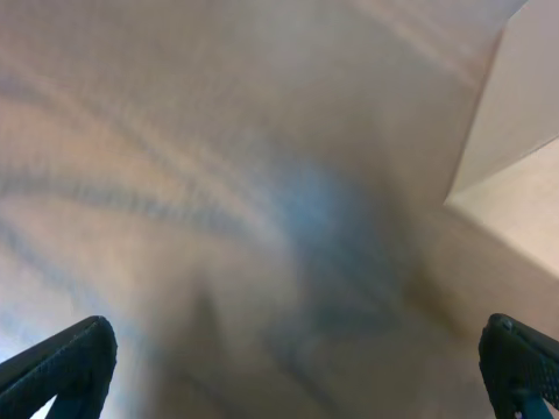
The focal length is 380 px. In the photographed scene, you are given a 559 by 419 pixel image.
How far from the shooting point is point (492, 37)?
285 millimetres

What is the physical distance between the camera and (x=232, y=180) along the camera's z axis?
7.40 inches

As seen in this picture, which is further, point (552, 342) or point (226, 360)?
point (226, 360)

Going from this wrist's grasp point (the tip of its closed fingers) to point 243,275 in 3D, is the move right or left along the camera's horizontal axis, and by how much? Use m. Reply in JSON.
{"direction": "left", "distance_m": 0.019}

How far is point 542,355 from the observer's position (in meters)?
0.071

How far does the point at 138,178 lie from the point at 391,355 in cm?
14.5

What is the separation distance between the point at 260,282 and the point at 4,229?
0.107m

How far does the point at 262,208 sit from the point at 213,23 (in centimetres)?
11.7

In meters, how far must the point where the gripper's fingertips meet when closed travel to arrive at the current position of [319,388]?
0.082

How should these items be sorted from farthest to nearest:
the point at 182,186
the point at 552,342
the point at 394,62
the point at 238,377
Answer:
the point at 394,62 > the point at 182,186 > the point at 238,377 > the point at 552,342

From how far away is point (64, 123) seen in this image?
0.583 ft

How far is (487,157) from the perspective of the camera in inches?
7.84

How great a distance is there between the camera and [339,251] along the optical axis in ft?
0.619

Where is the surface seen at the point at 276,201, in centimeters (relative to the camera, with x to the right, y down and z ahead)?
(-0.1, -0.4, 19.0)

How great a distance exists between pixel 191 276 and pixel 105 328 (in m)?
0.072

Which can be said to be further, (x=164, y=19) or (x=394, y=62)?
(x=394, y=62)

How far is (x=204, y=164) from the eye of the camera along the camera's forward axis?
0.616 feet

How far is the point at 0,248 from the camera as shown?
0.153 metres

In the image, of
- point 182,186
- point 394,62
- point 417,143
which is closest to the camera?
point 182,186

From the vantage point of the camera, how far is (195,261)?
0.558 ft

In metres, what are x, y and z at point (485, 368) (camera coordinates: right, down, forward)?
(0.051, 0.040, 0.092)

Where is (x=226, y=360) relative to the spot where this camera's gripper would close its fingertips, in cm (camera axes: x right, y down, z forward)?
(-2.5, 2.9, 6.4)

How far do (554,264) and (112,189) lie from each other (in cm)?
24.1

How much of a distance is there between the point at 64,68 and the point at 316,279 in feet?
0.527

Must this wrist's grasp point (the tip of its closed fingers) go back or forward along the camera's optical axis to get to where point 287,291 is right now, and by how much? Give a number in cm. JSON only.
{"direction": "forward", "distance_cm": 8.0}

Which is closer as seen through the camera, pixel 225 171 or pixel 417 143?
pixel 225 171

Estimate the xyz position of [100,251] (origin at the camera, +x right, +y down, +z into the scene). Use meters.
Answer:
(-0.075, 0.018, 0.162)
